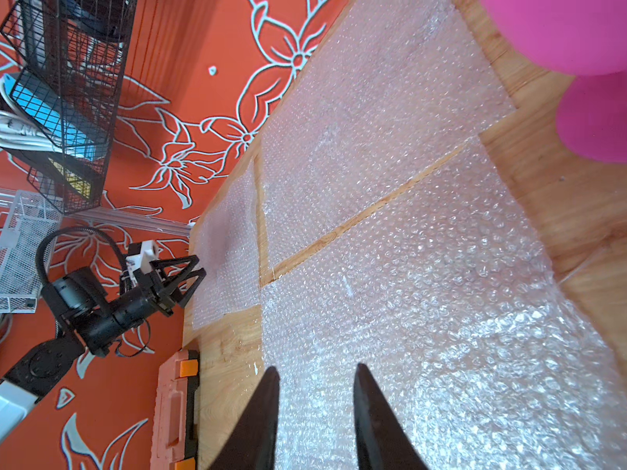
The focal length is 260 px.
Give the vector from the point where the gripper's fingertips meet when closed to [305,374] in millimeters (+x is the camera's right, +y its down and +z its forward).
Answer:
(-13, 127, 265)

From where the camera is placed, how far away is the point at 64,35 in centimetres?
37.5

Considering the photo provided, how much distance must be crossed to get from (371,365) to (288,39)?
53.2cm

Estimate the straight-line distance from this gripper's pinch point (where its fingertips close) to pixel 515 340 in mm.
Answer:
171

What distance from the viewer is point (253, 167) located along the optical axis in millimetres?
624

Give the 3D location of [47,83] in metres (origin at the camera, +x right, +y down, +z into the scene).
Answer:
(-0.438, -0.233, 0.437)

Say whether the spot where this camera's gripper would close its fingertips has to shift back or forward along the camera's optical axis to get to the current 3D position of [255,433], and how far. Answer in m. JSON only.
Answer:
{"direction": "back", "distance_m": 0.030}

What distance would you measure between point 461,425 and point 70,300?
573 millimetres

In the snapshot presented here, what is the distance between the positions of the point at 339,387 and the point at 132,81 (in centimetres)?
62.9

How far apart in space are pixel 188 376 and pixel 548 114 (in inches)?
30.88

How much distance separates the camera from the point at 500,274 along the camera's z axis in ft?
0.655

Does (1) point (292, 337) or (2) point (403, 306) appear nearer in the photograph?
(2) point (403, 306)

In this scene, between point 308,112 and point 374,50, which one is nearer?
point 374,50

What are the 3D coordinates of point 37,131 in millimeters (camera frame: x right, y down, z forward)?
(-449, -158, 433)

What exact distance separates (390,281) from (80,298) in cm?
50.9

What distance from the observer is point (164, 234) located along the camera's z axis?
0.978 metres

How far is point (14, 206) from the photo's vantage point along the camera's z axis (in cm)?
64.7

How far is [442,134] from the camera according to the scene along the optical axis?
0.256 metres

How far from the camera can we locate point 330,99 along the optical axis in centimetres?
41.8

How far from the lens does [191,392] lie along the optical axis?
2.134 feet

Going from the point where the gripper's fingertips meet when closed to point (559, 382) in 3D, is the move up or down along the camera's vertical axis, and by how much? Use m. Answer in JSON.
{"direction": "down", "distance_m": 0.038}

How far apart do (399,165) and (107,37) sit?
406 mm

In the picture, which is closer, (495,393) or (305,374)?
(495,393)

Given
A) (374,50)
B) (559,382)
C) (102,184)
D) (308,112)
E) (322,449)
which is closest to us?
(559,382)

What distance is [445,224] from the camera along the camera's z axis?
9.49 inches

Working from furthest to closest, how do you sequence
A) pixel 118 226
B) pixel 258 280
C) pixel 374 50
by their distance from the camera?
1. pixel 118 226
2. pixel 258 280
3. pixel 374 50

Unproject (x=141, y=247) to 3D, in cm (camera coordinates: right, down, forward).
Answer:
(-34.6, 2.4, 53.7)
